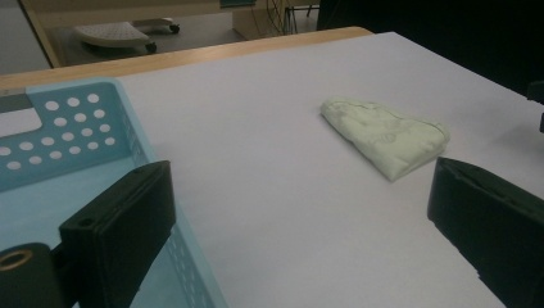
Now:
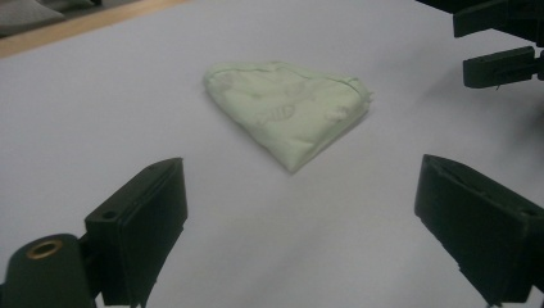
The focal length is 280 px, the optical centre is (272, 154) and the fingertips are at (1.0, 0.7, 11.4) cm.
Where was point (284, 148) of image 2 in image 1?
[388, 162]
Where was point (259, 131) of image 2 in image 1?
[369, 148]
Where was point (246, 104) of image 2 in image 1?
[358, 128]
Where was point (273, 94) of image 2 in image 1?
[376, 124]
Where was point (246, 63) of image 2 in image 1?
[354, 100]
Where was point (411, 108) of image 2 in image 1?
[485, 148]
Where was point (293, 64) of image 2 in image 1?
[387, 107]
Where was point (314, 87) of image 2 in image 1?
[409, 125]
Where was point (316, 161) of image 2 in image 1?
[408, 176]
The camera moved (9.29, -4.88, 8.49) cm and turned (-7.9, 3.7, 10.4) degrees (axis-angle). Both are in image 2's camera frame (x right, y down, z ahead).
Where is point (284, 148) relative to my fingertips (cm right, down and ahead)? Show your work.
Match in image 1: (388, 162)
Lens distortion: small
Corrected for the turn = (388, 162) rotated by (7.9, -3.7, -10.4) degrees = (365, 104)
Disparity in x = 365 - 284 = 81 px
Pixels from centre = 365 - 272 = 93 px
Depth = (focal length * move right - pixels from centre * move ahead) / disparity = (280 * 9.29 - 93 * 8.49) / 81 = (2601.2 - 789.57) / 81 = 1811.63 / 81 = 22.4 cm
Right of the camera = (x - centre x) * depth / focal length = (284 - 272) * 22.4 / 280 = 1.0 cm
Down from the camera = (y - centre y) * depth / focal length = (148 - 154) * 22.4 / 280 = -0.5 cm
Offset = (right, down, depth) - fingertips = (1.0, -0.5, 22.4) - (1.0, 0.7, 11.4) = (0.0, -1.2, 11.0) cm
Is that point where the fingertips would close? no
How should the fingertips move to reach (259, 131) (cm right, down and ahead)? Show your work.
Match in image 1: (369, 148)
Lens distortion: small
Corrected for the turn = (369, 148) rotated by (7.9, -3.7, -10.4) degrees = (345, 94)
Disparity in x = 345 - 259 = 86 px
Pixels from centre = 345 - 272 = 73 px
Depth = (focal length * move right - pixels from centre * move ahead) / disparity = (280 * 9.29 - 73 * 8.49) / 86 = (2601.2 - 619.77) / 86 = 1981.43 / 86 = 23.0 cm
Right of the camera = (x - centre x) * depth / focal length = (259 - 272) * 23.0 / 280 = -1.1 cm
Down from the camera = (y - centre y) * depth / focal length = (131 - 154) * 23.0 / 280 = -1.9 cm
Offset = (right, down, depth) - fingertips = (-1.1, -1.9, 23.0) - (1.0, 0.7, 11.4) = (-2.1, -2.6, 11.6) cm
Is that point where the fingertips would close? no
